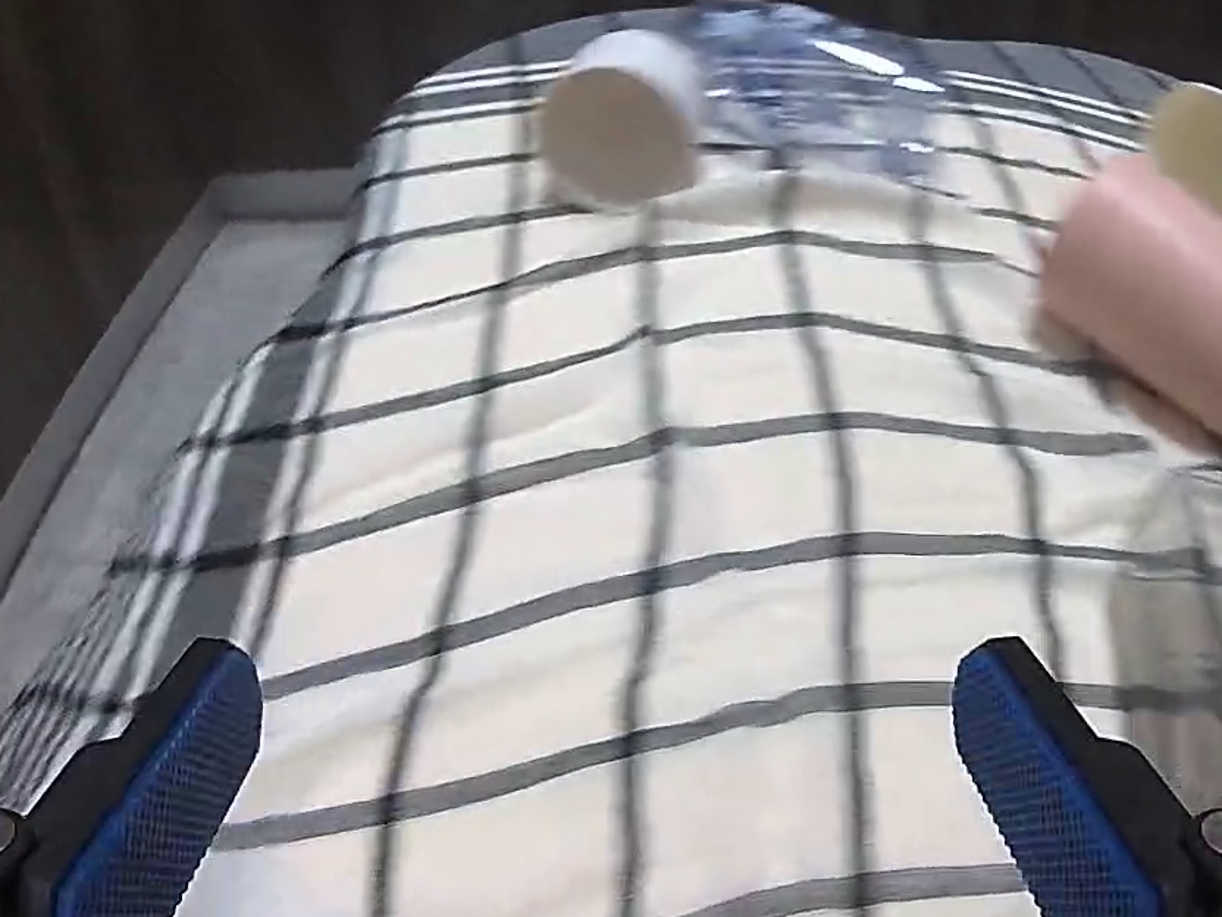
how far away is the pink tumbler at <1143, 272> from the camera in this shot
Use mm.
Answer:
274 millimetres.
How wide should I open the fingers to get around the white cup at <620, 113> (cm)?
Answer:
6.8 centimetres.
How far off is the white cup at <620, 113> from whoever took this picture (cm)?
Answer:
35.3 centimetres.
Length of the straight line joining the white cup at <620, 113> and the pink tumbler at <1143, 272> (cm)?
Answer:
21.1 centimetres.
